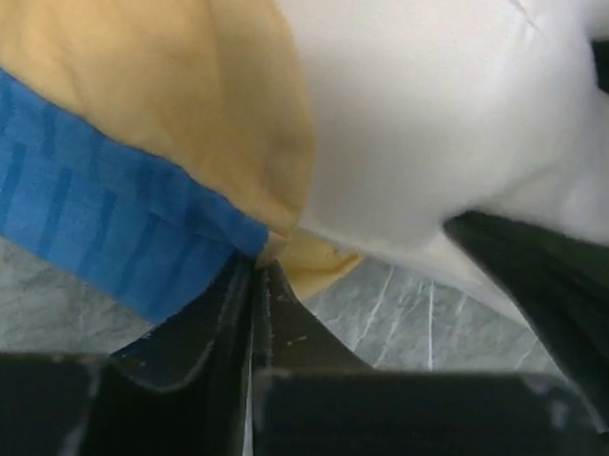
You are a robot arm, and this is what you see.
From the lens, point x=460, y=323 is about 28 cm away.
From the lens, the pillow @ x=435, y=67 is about 13 cm away.
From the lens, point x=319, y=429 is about 3 cm away.
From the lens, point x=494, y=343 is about 29 cm away.
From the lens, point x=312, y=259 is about 18 cm away.
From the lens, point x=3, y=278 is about 17 cm away.
